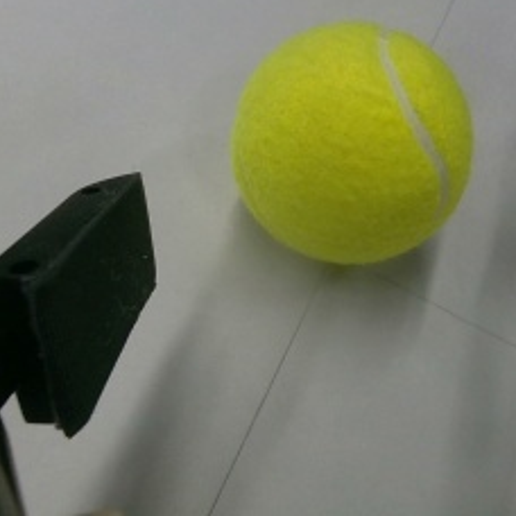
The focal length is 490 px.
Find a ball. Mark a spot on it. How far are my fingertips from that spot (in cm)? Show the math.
Where the fingertips would meet: pixel (338, 223), depth ~ 10.8 cm
Ball: pixel (351, 143), depth ~ 11.1 cm
Ahead = object depth - fingertip depth = 11.1 - 10.8 = 0.3 cm
Right of the fingertips ~ 0.3 cm
Down from the fingertips ~ -1.8 cm
Distance = sqrt(ahead**2 + right**2 + down**2) = sqrt(0.3**2 + 0.3**2 + (-1.8)**2) = 1.8 cm
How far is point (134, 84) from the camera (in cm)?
17.8
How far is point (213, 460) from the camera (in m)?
0.123
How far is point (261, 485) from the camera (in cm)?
12.3
